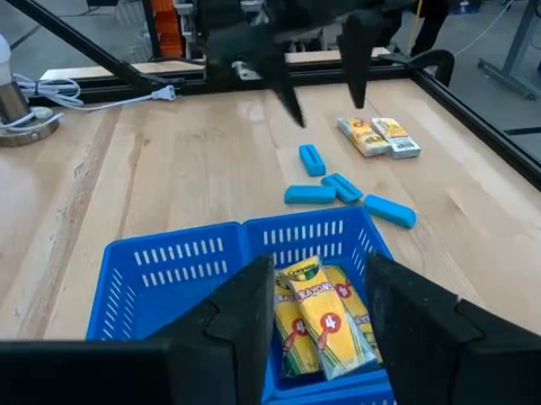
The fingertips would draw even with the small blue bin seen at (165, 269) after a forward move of 19.0 cm.
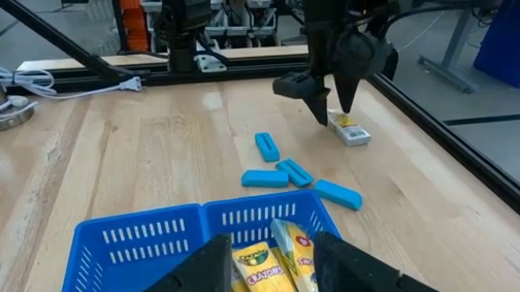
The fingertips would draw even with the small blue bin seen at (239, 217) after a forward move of 20.2 cm.
